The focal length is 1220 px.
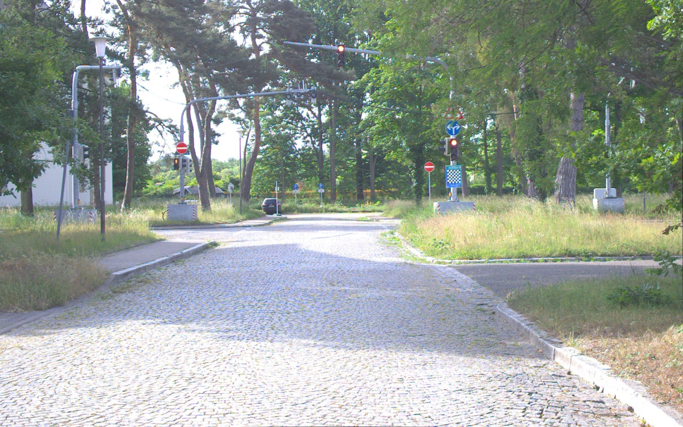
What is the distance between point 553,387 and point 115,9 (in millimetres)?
55339

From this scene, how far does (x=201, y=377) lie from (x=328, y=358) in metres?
1.51

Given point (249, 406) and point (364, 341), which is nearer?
point (249, 406)

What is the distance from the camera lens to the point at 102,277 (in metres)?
20.4

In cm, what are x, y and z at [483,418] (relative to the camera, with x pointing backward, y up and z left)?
(-822, -140, -97)

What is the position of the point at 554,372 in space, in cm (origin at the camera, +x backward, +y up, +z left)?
(-1083, -144, -192)

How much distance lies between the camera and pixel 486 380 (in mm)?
9783

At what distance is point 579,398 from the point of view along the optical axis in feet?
30.6

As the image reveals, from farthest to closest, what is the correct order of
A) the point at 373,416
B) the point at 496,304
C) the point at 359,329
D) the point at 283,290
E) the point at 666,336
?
the point at 283,290 > the point at 496,304 > the point at 359,329 > the point at 666,336 > the point at 373,416

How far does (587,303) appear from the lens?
44.3ft

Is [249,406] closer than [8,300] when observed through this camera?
Yes

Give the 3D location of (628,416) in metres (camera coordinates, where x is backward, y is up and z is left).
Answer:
(-8.47, -1.43, -2.01)

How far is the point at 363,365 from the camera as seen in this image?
10.9m

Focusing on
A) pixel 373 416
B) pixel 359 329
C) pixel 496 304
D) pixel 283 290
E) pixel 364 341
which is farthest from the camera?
pixel 283 290

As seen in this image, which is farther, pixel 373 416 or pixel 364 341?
pixel 364 341

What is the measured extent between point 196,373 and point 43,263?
12.4m

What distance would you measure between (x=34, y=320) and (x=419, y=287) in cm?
656

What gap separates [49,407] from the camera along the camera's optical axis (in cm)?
888

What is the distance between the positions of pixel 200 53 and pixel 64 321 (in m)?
49.0

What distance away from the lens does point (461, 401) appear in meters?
8.86

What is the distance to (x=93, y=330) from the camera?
14.2 m

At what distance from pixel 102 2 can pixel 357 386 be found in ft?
182

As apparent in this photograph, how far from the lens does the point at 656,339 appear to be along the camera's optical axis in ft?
37.4
